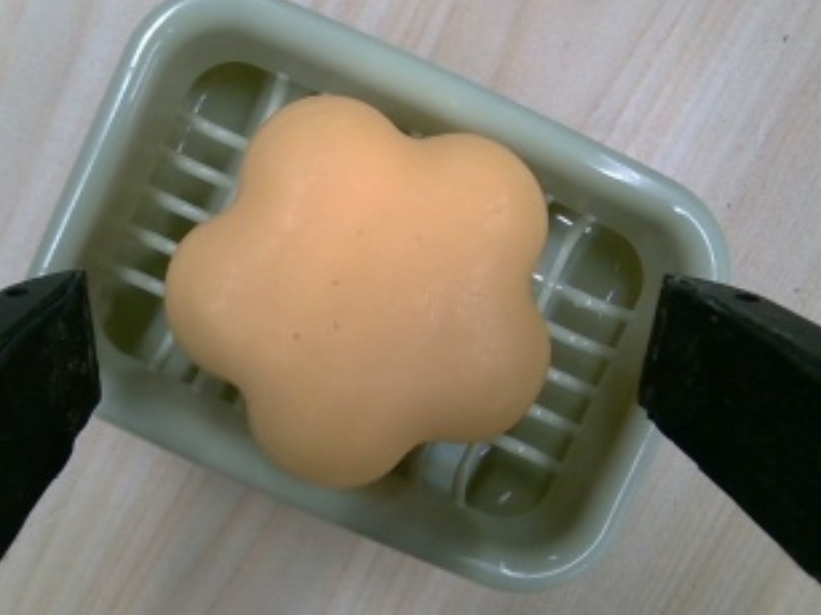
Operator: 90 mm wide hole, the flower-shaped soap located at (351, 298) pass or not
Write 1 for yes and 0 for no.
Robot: 1
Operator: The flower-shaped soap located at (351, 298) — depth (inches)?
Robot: 3.6
